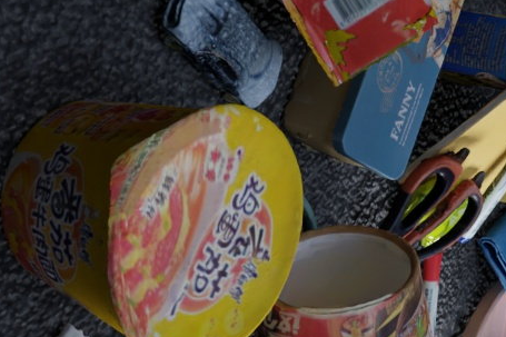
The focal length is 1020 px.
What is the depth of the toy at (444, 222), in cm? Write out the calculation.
Edges: (429, 179), (429, 245)
Real span: about 5.6 cm
Span in the image = 245 - 179 = 66 px
Distance = focal length * real span / span in the image = 1020 * 5.6 / 66 = 86.5 cm
